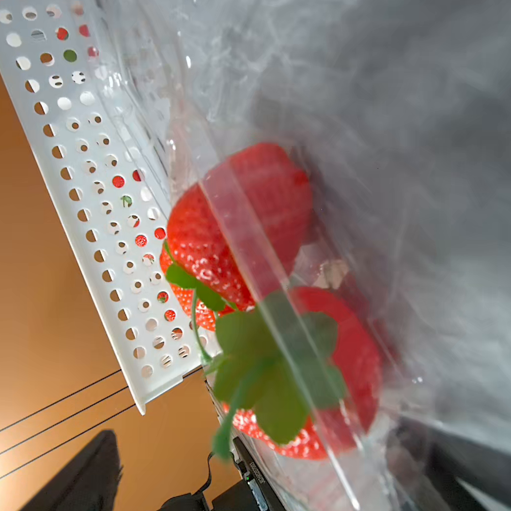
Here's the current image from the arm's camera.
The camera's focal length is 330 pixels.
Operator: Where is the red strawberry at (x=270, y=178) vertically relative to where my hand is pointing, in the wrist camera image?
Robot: 0.067 metres up
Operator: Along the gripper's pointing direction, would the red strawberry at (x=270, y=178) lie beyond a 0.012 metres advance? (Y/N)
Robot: Y
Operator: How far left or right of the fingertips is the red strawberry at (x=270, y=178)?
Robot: 0.004 metres to the right
